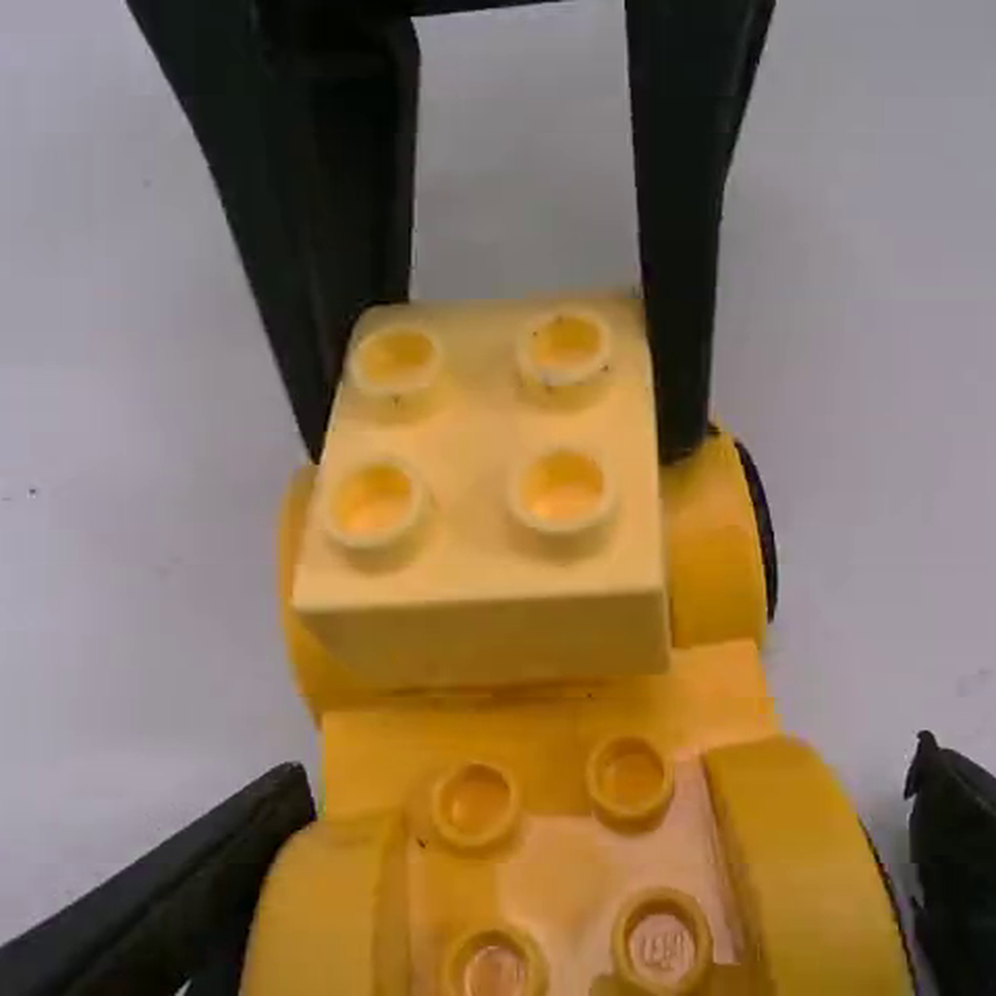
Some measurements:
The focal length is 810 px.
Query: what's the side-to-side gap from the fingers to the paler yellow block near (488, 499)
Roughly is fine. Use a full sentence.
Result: The left-right offset of the paler yellow block near (488, 499) with respect to the end effector is 1 centimetre left.
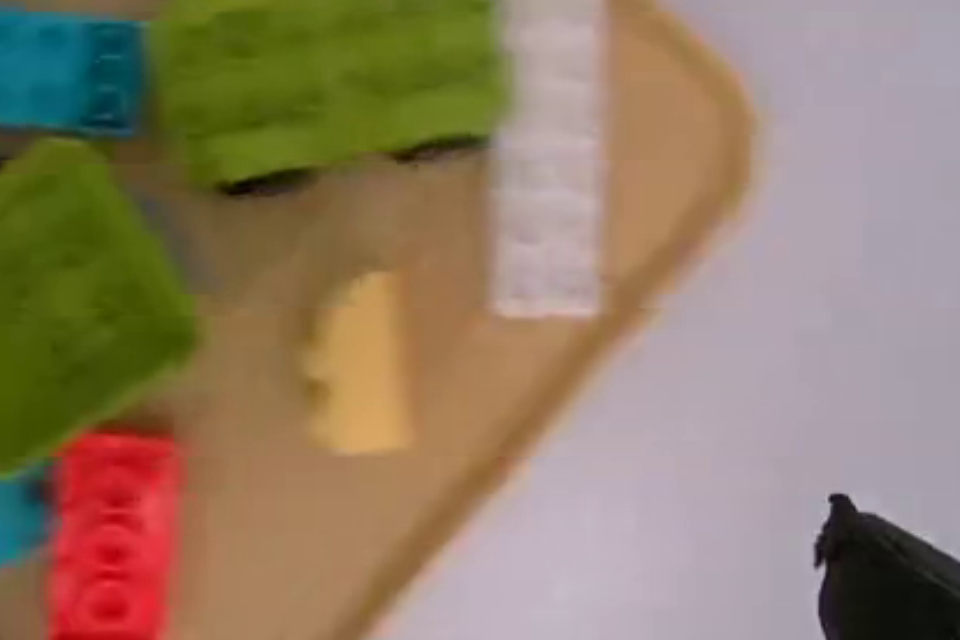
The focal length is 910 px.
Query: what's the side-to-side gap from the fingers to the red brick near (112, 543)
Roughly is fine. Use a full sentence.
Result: The left-right offset of the red brick near (112, 543) with respect to the end effector is 8 centimetres left.
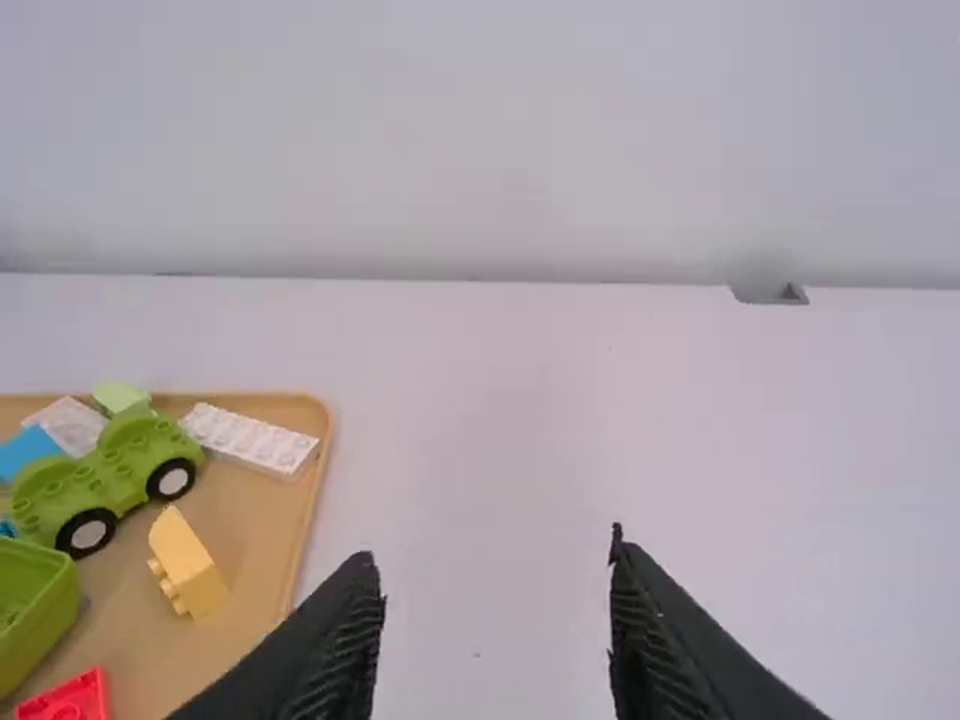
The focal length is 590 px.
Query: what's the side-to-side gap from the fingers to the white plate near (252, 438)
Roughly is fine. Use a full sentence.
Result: The left-right offset of the white plate near (252, 438) with respect to the end effector is 16 centimetres left.
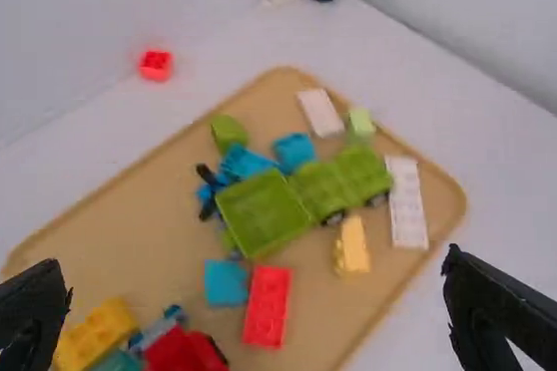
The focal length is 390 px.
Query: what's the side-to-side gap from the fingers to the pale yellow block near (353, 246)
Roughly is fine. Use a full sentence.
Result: The left-right offset of the pale yellow block near (353, 246) with respect to the end effector is 9 centimetres right.
